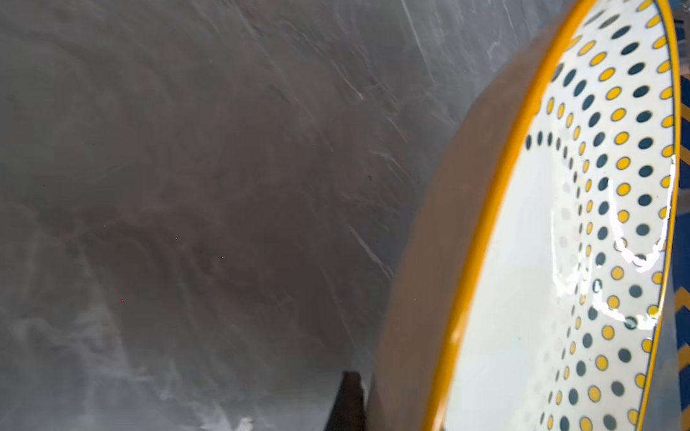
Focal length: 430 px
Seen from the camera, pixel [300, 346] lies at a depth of 8.1 inches.
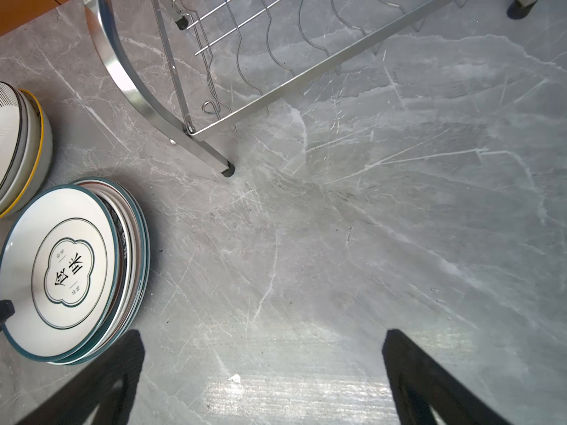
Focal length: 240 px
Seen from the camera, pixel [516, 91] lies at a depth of 8.8 inches.
